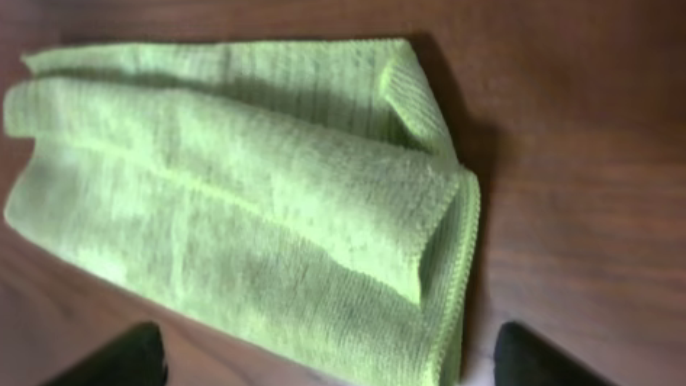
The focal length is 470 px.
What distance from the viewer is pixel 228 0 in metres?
0.23

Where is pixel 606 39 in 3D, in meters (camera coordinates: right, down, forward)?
(0.082, -0.048, 0.149)

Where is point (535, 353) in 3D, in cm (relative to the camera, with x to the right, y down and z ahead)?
(3.2, 2.7, 8.1)

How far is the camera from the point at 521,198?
0.16 m

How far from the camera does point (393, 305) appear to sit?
0.17m

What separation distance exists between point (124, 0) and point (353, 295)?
22.4 centimetres

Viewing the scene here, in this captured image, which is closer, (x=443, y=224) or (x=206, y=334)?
(x=443, y=224)

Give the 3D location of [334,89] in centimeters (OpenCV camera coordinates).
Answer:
(-0.4, -4.3, 19.4)

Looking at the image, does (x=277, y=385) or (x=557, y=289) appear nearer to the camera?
(x=557, y=289)

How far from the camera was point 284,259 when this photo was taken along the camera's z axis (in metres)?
0.20

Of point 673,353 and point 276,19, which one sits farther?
point 276,19

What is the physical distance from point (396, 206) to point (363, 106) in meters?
0.05

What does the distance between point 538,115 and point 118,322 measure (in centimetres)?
26.4

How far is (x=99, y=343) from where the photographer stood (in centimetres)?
29.9

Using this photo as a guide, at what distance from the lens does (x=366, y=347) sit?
6.71 inches

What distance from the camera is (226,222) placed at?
0.22 metres

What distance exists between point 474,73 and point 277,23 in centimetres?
9.6

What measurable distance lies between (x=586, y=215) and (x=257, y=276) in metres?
0.13

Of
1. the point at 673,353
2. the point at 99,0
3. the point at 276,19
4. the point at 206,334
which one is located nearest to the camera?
the point at 673,353

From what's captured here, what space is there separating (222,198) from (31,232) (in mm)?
163

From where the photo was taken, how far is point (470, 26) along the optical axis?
0.17 metres

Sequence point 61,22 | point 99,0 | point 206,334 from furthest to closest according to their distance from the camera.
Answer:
point 61,22 > point 99,0 > point 206,334

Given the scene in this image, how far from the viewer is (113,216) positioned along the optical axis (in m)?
0.27
